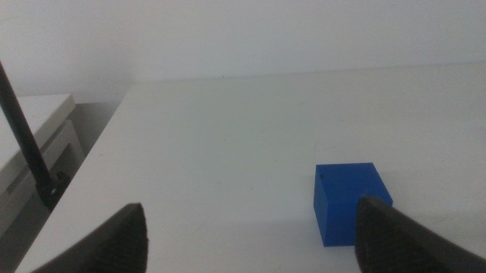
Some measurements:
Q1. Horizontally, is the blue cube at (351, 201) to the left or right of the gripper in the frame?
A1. right

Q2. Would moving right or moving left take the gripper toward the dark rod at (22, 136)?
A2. left

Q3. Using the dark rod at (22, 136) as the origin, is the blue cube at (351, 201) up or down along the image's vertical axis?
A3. down

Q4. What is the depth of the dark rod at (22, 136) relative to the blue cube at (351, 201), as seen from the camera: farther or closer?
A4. farther

